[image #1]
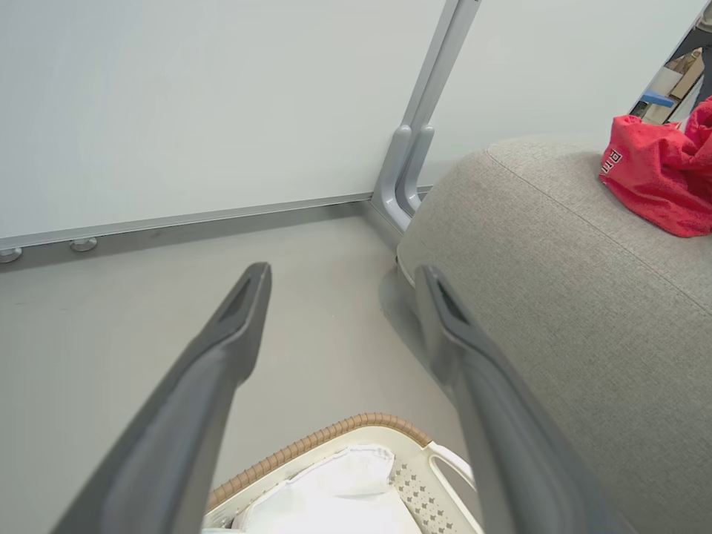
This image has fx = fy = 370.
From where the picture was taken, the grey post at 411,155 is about 78.1 centimetres away.
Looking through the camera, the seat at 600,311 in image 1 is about 37.3 centimetres away.
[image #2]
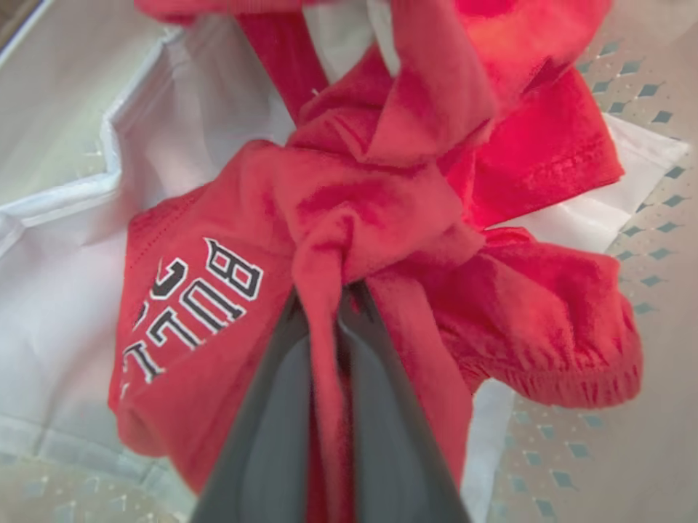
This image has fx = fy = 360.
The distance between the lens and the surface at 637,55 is 15.5 centimetres.
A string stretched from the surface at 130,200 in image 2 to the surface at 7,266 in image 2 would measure 4.5 centimetres.
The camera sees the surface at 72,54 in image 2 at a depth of 9.3 centimetres.
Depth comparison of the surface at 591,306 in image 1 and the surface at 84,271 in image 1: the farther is the surface at 84,271 in image 1.
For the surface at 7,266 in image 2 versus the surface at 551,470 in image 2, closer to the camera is the surface at 7,266 in image 2.
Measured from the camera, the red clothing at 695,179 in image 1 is 36.2 centimetres away.
